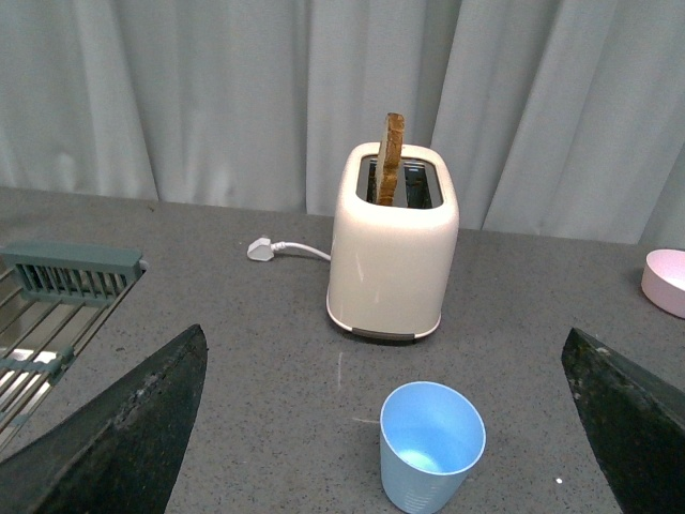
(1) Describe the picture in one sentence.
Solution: A cream toaster with a slice of bread sticking out stands on a speckled grey surface in front of grey curtains, with a light blue cup, a pink cup or bowl and a slatted rack around it.
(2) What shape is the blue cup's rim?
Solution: The rim is round.
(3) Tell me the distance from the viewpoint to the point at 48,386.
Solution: Somewhere near 464 mm.
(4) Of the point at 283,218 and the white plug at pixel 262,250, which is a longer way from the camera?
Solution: The point at 283,218 sits farther back.
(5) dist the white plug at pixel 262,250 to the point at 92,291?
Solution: Estimated: 257 mm.
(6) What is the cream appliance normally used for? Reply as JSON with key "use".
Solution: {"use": "toasting bread"}
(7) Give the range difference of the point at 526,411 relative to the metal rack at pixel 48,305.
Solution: My estimate is -175 mm.
